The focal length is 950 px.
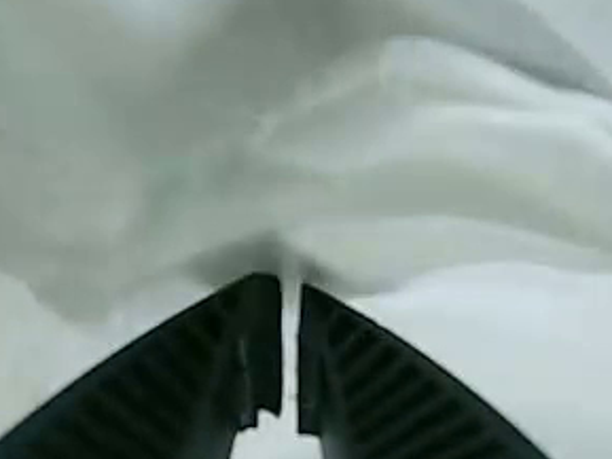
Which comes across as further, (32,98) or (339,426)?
(32,98)

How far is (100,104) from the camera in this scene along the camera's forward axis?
159 millimetres

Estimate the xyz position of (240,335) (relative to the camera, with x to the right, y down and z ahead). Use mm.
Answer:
(-8, 13, 122)

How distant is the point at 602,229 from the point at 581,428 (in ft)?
0.126

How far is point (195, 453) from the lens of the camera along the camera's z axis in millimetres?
104

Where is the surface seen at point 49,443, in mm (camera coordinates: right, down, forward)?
(-26, 22, 100)

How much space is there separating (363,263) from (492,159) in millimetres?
28

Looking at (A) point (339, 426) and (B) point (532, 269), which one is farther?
(B) point (532, 269)

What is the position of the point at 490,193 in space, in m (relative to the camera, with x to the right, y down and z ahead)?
(0.030, -0.006, 0.155)

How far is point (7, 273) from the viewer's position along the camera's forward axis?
176 mm

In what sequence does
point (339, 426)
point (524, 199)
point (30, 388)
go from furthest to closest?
point (30, 388)
point (524, 199)
point (339, 426)

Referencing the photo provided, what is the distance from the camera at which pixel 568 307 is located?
0.549 ft

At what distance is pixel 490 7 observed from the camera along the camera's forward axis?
14.7cm

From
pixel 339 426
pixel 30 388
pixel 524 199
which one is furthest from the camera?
pixel 30 388

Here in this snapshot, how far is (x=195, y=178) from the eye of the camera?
16.1cm

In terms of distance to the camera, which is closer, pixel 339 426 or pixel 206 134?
pixel 339 426

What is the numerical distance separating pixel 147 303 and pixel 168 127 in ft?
0.112

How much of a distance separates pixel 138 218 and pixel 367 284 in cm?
4.1

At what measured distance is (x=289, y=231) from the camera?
15.9cm

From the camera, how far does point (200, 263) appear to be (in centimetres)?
16.6

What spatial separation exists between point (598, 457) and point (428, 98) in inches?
3.02

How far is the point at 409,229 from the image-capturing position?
0.521 feet
